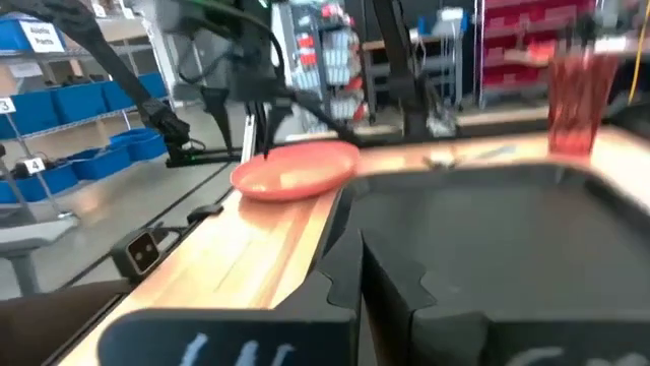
- At what distance from the camera does the spot at pixel <430, 89> appear? No need to be exact.
- about 2 feet
- So which is further, the spot at pixel <331, 121> or the spot at pixel <348, 22>?
- the spot at pixel <348, 22>
- From the viewpoint of this shot, is the spot at pixel <430, 120> under 2.9 feet away?
- yep
- Can you tell how far the spot at pixel <122, 122> is from the camera? No need to be exact.
- about 12 feet
- If I drew a straight line from the spot at pixel <430, 89> to the spot at pixel <122, 223>, how long would it be? No need to be exact.
- about 9 feet
- Say the depth of the spot at pixel <122, 223>. No need to be exact.
- about 8 feet
